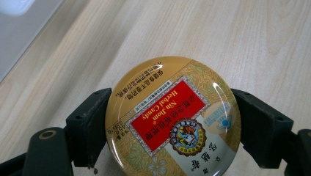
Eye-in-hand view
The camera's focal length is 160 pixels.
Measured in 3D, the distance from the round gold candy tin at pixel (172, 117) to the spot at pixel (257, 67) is 0.09 meters.
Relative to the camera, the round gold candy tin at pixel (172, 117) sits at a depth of 0.07 meters.
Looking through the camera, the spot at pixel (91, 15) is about 0.13 meters away.
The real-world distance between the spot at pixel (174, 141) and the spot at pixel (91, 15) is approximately 0.11 meters.
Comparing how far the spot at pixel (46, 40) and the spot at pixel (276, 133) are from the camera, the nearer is the spot at pixel (276, 133).
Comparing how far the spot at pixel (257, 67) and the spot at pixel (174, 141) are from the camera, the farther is the spot at pixel (257, 67).
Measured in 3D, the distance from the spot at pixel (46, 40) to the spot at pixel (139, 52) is 0.07 meters.
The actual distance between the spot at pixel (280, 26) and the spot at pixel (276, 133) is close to 0.11 meters.
